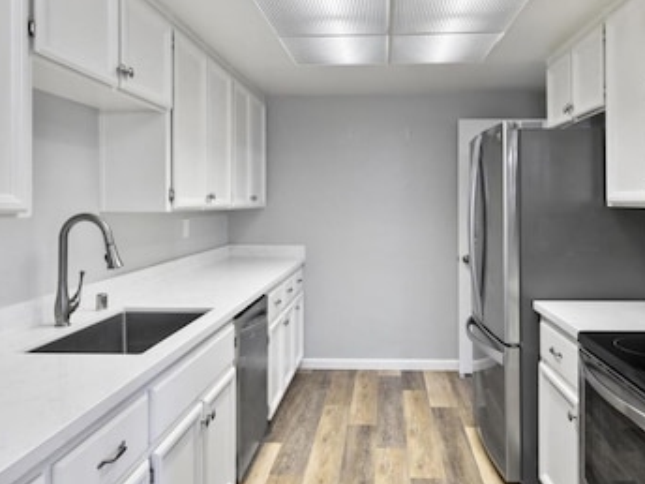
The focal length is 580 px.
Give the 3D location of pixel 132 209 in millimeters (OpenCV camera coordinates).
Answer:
(-850, -144, 2704)

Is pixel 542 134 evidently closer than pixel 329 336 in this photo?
Yes

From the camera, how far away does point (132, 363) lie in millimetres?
1628

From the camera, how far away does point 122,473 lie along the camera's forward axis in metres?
1.48

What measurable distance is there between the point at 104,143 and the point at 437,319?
2.93 m

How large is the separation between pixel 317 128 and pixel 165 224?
5.74ft

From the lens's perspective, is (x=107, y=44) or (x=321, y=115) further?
(x=321, y=115)

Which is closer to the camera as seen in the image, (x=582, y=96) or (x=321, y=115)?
(x=582, y=96)

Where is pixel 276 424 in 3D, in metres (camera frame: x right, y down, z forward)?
(-0.27, 1.12, 3.53)

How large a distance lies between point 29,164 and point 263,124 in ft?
10.1

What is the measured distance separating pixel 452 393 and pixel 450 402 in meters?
0.21

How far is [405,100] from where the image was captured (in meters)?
4.65

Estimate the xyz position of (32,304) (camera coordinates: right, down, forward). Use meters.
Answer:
(-1.03, 0.23, 2.17)

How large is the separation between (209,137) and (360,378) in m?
2.25

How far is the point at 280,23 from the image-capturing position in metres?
2.84

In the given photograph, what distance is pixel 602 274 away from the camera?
2.53 metres

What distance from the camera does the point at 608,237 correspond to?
253cm

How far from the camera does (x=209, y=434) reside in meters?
2.18

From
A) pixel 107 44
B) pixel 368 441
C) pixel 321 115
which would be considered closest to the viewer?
pixel 107 44

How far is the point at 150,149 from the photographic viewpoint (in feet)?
8.70

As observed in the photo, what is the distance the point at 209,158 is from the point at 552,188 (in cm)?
178

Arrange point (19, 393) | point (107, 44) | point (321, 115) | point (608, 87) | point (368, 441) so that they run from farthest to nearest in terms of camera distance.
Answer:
1. point (321, 115)
2. point (368, 441)
3. point (608, 87)
4. point (107, 44)
5. point (19, 393)

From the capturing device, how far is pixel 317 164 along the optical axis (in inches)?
187
